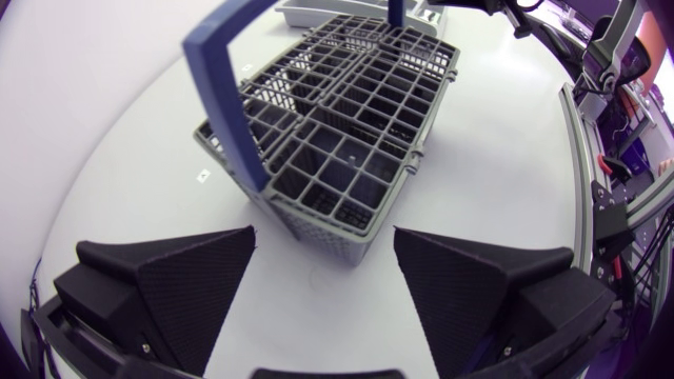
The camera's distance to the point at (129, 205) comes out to 27 centimetres.
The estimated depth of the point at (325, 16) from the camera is 40 centimetres.
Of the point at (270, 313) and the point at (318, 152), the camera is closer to the point at (318, 152).
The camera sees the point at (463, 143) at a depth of 28 centimetres.
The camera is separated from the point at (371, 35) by 20 centimetres.
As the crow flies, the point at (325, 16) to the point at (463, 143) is 35 centimetres.
